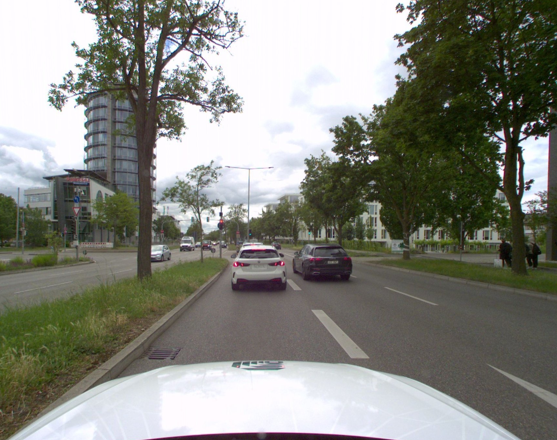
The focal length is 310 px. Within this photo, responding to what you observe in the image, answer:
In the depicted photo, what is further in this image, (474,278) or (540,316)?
(474,278)

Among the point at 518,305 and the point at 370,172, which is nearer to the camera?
the point at 518,305

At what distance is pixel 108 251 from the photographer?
47.5 metres

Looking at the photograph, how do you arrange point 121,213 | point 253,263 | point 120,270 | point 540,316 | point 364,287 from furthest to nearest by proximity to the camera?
point 121,213, point 120,270, point 364,287, point 253,263, point 540,316

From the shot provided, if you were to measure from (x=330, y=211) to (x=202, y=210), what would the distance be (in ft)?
66.5

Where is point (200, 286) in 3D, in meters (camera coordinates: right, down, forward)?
(-2.58, 2.14, 10.06)

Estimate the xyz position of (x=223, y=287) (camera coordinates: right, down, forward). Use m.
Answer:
(-1.97, 2.33, 10.75)

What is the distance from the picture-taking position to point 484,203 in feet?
116

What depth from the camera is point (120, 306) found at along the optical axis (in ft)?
19.6

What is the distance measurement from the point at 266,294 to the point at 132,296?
385 cm

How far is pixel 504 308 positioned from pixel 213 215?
14485mm

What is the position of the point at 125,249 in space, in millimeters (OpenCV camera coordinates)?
(-27212, 5131, 53173)

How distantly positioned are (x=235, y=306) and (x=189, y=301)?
114 centimetres

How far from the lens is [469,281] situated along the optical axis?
11.4 meters

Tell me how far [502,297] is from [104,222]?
59.7 metres

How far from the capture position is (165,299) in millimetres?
7058

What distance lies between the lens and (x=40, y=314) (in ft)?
16.4

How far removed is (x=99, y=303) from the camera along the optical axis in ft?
20.6

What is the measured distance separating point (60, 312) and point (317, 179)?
110ft

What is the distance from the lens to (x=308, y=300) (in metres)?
8.20

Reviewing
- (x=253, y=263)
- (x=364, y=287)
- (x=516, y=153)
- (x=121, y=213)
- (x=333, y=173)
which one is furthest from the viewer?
(x=121, y=213)

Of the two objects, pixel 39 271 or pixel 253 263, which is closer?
pixel 253 263

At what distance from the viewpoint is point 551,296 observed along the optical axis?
8.37 m
